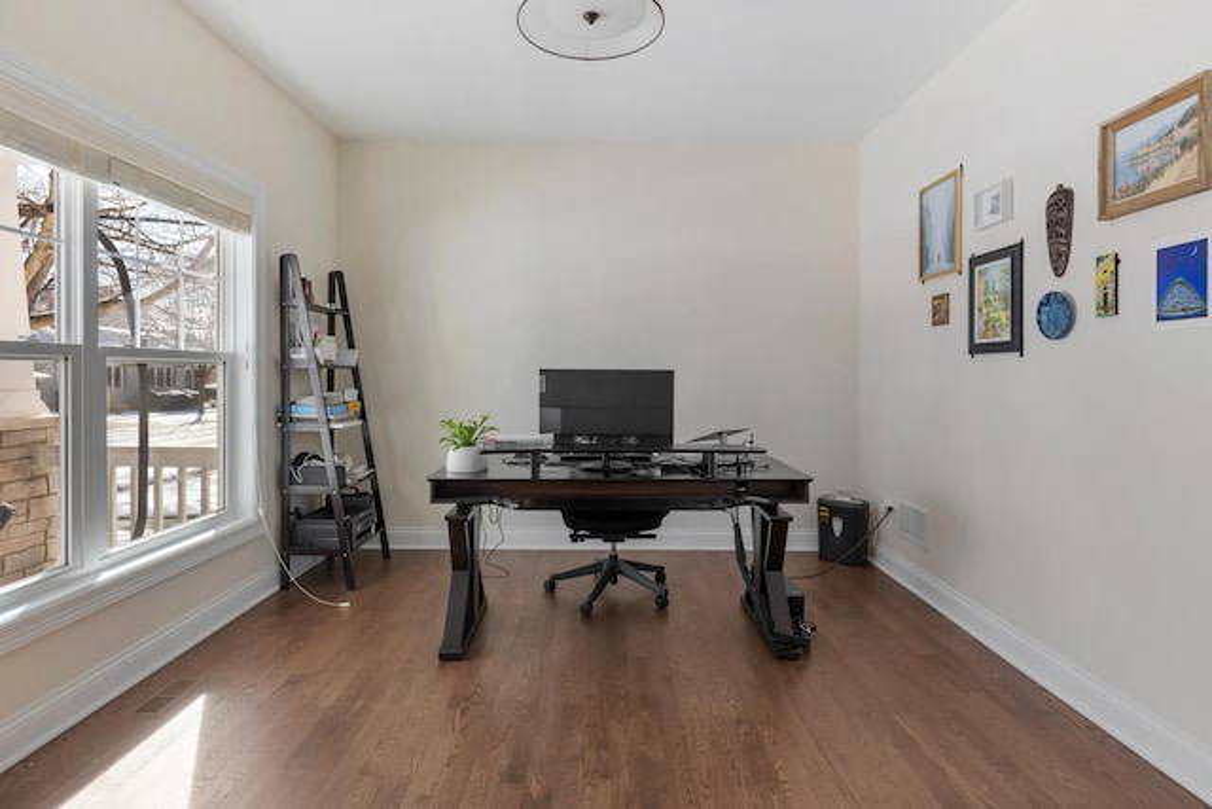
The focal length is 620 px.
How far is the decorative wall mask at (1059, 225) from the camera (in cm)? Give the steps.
Endpoints: (1062, 183), (1057, 278)
Actual size ≈ 35.4 cm
Apparent size = √((1062 − 1057)² + (278 − 183)²) = 95 px
Distance from the camera = focal length × actual size / apparent size = 620 × 35.4 / 95 = 231.0 cm
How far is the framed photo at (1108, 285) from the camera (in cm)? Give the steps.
Endpoints: (1108, 253), (1106, 317)
Actual size ≈ 21.8 cm
Apparent size = √((1108 − 1106)² + (317 − 253)²) = 64 px
Distance from the camera = focal length × actual size / apparent size = 620 × 21.8 / 64 = 211.2 cm
